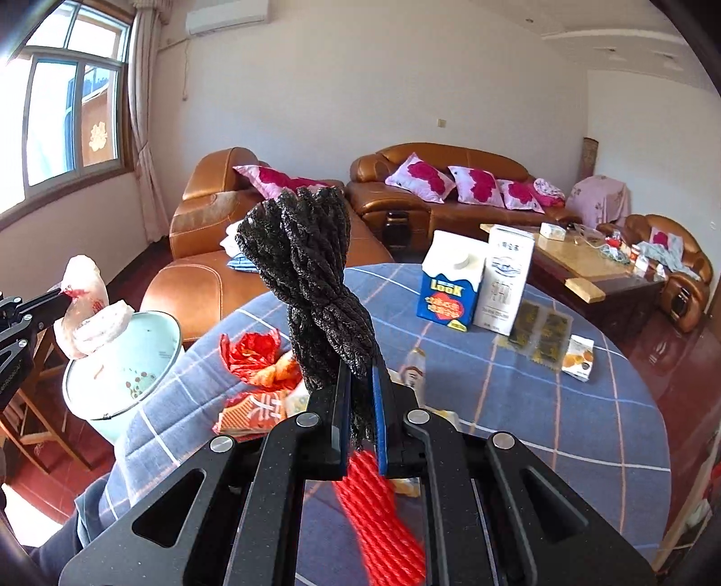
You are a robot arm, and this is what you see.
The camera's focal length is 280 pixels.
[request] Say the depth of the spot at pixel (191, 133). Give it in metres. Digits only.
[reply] 1.94
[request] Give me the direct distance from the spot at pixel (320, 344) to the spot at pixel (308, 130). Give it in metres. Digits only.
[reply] 2.65
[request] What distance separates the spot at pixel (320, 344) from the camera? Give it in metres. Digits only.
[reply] 0.12
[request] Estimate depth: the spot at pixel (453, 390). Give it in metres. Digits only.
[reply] 0.26
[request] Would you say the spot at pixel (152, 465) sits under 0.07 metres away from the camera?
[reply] No
